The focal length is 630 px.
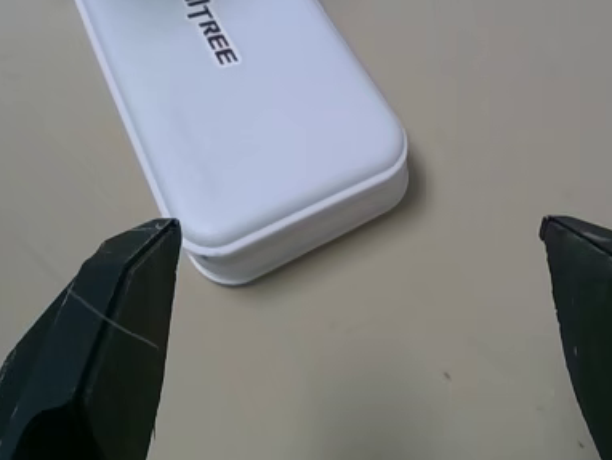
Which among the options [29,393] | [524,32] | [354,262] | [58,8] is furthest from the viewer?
[58,8]

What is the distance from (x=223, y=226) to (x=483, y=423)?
102 millimetres

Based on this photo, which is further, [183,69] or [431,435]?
[183,69]

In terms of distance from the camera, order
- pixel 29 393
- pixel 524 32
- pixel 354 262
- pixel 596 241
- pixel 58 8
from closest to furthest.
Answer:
pixel 29 393 < pixel 596 241 < pixel 354 262 < pixel 524 32 < pixel 58 8

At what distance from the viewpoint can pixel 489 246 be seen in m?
0.216

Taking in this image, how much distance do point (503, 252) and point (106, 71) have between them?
0.542 feet

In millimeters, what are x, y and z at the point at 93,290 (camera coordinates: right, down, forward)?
(-31, 9, 92)

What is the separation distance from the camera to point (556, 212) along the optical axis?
21.8 centimetres

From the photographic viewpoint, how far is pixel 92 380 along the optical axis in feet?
0.260

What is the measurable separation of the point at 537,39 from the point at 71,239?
0.200m

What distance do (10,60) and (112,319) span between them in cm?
24.2

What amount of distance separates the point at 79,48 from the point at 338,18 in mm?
118

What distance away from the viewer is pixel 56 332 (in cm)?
8.5

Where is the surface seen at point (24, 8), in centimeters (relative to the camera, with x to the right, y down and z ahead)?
(-13.5, -10.6, 29.9)

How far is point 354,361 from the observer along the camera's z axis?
0.206 meters

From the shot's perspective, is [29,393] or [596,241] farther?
[596,241]

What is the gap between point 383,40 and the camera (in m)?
0.259

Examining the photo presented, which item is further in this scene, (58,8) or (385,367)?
(58,8)

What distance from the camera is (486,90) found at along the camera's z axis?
0.800 feet

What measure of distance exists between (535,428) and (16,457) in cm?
16.0

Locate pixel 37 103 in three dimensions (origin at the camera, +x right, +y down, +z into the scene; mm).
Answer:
(-116, -55, 272)

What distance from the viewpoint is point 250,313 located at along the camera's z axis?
217 mm

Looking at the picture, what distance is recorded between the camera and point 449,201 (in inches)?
8.90
